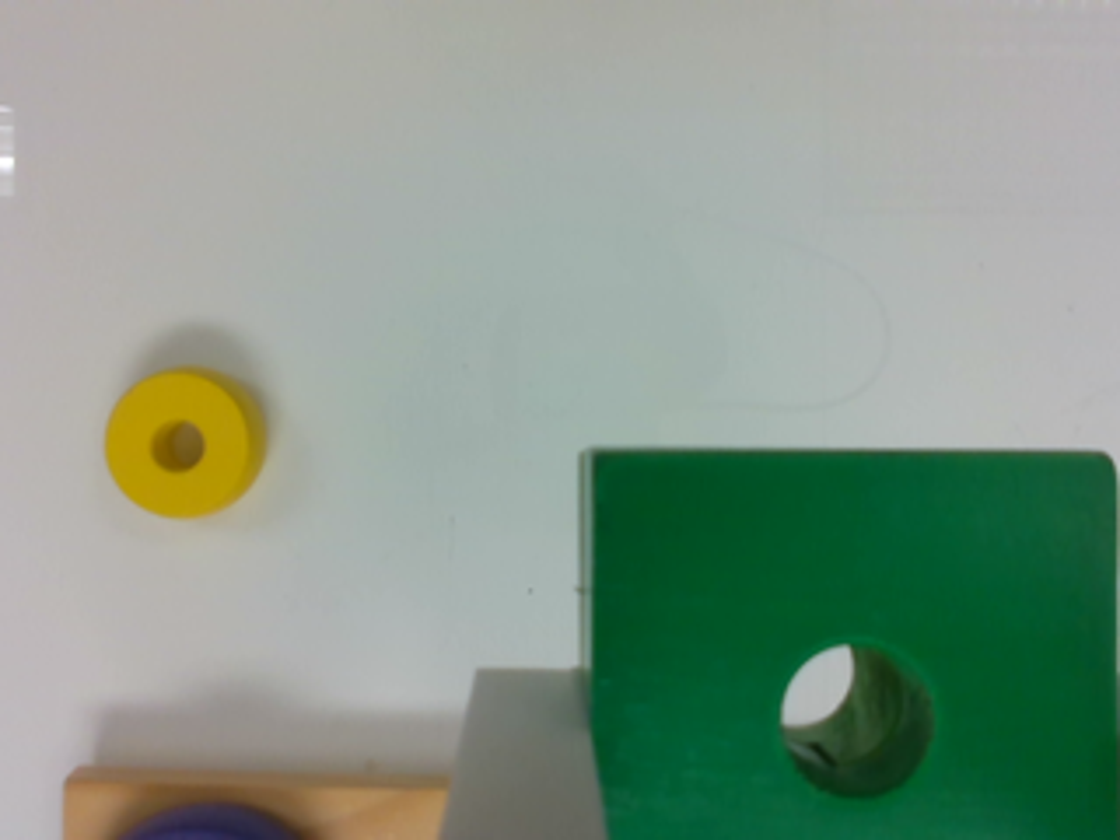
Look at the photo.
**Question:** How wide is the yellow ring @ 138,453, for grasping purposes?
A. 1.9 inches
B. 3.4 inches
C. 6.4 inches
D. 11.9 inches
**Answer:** A.

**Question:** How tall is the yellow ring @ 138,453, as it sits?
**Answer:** 0.7 inches

